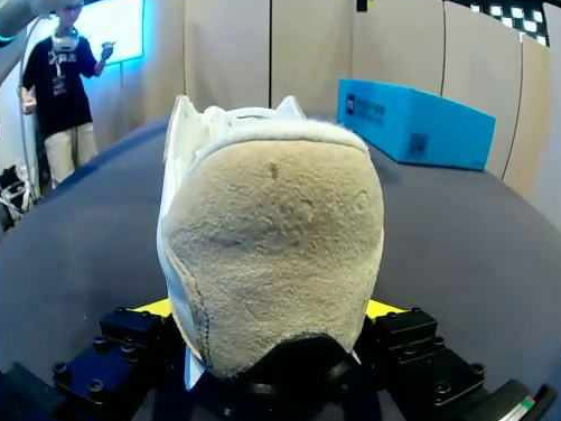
Input: Range to the spot at pixel (125, 267) in centimeters? Leave out the unit.
Output: 16.0
Input: Need the camera-distance difference: the spot at pixel (418, 245) minus the spot at pixel (409, 283). Use centimeters. Leave out the unit.
Output: 3.9
Input: Let me know the depth of the spot at pixel (151, 205). Use centimeters. Leave out the unit.
Output: 24.1
